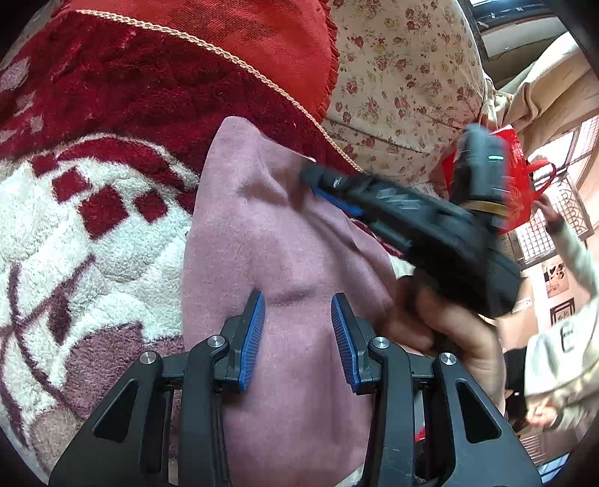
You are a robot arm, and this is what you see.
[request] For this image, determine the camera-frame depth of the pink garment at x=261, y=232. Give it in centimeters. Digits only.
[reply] 13.2
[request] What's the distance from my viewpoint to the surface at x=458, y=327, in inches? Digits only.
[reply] 3.9
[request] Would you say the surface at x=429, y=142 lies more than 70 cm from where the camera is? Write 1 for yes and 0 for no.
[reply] 0
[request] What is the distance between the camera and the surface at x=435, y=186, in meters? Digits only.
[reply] 0.616
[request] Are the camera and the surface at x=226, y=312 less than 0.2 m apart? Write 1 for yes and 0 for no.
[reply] 1
